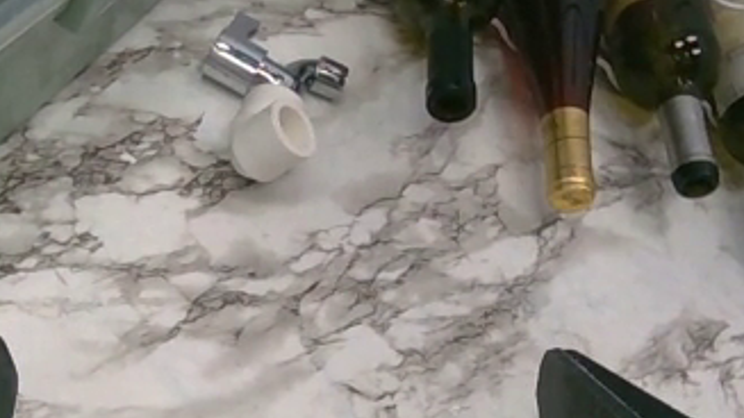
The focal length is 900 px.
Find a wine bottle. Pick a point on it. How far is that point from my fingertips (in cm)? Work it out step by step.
Where the fingertips would meet: at (274, 369), depth ~ 14.9 cm
Wine bottle: at (663, 53), depth ~ 61.7 cm
Forward = object depth - fingertip depth = 61.7 - 14.9 = 46.8 cm
Right of the fingertips ~ 24.9 cm
Down from the fingertips ~ -16.0 cm
Distance = sqrt(forward**2 + right**2 + down**2) = sqrt(46.8**2 + 24.9**2 + (-16.0)**2) = 55.4 cm
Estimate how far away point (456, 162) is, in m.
0.566
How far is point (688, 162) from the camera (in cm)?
57.4
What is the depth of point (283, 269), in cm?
47.1
